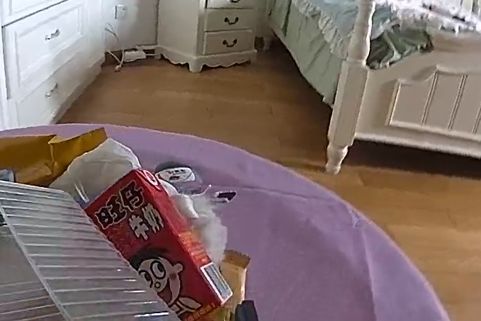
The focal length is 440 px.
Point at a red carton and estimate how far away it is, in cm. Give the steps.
Position in the image: (135, 214)
Opposite edges: (113, 185), (214, 309)
Size in pixels = sqrt((214 - 113)**2 + (309 - 185)**2) = 160 px
Actual size ~ 9.1 cm
Depth = focal length * actual size / size in pixels = 440 * 9.1 / 160 = 25.0 cm
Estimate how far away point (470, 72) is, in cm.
141.3
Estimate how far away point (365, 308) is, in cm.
28.4
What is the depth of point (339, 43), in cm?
148.4
